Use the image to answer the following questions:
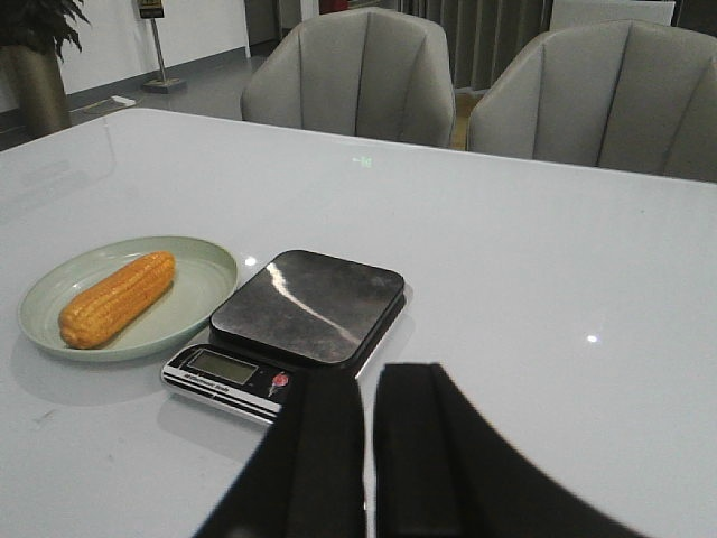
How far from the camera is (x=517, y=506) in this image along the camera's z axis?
6.9cm

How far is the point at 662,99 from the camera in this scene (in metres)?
1.01

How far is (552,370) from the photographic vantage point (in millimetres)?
467

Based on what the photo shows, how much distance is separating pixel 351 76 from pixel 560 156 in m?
0.50

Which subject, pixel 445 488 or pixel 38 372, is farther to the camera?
pixel 38 372

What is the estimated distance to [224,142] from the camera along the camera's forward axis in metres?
0.98

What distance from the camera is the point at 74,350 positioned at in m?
0.45

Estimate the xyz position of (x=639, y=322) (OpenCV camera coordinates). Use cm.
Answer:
(26.6, 6.2, 52.1)

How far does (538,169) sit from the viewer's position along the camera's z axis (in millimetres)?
844

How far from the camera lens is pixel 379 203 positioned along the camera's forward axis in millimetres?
755

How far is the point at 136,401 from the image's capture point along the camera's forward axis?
0.44 m

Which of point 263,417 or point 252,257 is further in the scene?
point 252,257

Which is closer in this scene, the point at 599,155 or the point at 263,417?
the point at 263,417

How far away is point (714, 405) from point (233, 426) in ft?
1.22

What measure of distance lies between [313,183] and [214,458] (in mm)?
494

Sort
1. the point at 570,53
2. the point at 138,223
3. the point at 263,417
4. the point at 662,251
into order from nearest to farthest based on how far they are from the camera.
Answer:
1. the point at 263,417
2. the point at 662,251
3. the point at 138,223
4. the point at 570,53

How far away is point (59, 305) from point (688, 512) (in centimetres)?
54.3

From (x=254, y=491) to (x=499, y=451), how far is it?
36 mm

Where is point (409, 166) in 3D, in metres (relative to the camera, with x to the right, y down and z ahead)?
(0.086, -0.141, 0.868)

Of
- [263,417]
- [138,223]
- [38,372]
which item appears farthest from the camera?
[138,223]

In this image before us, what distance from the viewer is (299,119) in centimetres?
129.5

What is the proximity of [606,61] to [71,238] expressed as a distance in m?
0.98

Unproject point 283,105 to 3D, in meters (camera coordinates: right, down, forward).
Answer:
(-0.163, -0.344, 1.267)
